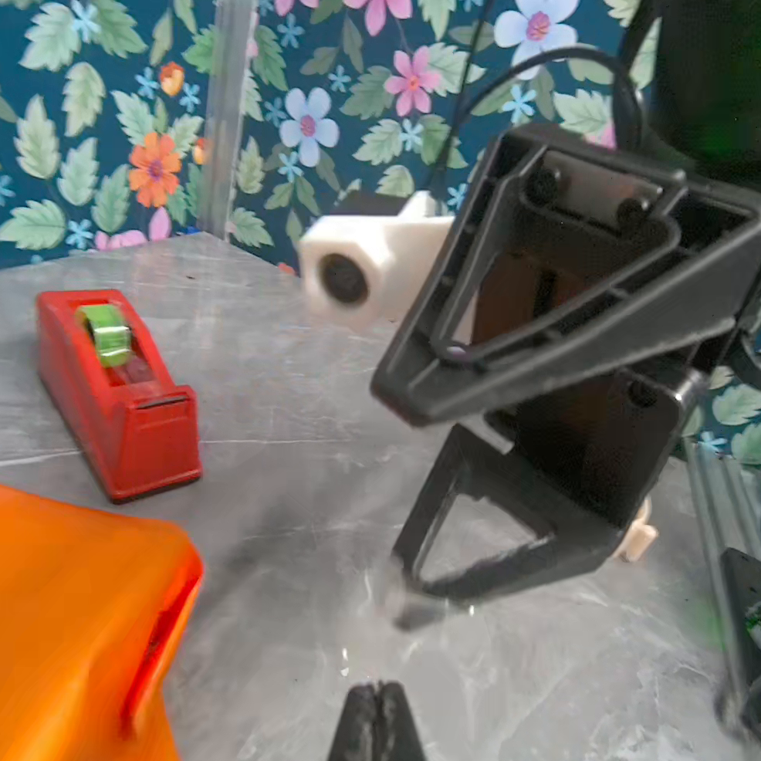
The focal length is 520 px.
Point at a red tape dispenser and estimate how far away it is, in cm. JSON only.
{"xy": [119, 400], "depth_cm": 30.4}
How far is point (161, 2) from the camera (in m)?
0.594
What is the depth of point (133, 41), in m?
0.583
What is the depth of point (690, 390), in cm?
13.8
